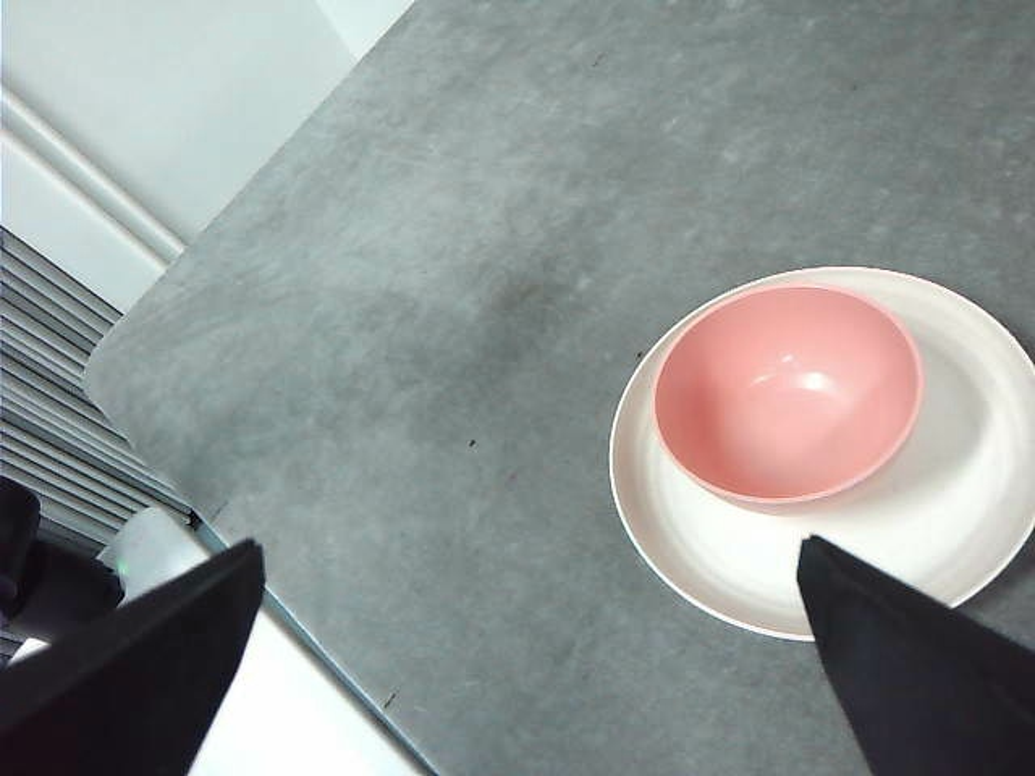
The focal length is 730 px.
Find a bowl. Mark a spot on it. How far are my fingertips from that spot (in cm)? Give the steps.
Where the fingertips would meet: pixel (536, 560), depth: about 12.3 cm
Bowl: pixel (788, 392), depth: about 39.4 cm
Ahead = object depth - fingertip depth = 39.4 - 12.3 = 27.1 cm
Right of the fingertips: about 13.8 cm
Down from the fingertips: about -2.6 cm
Straight-line distance = sqrt(ahead^2 + right^2 + down^2) = sqrt(27.1^2 + 13.8^2 + (-2.6)^2) = 30.5 cm
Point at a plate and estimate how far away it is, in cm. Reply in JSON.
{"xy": [943, 516], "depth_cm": 32.9}
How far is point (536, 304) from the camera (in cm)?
51.5
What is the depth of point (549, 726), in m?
0.359
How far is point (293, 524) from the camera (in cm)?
50.4
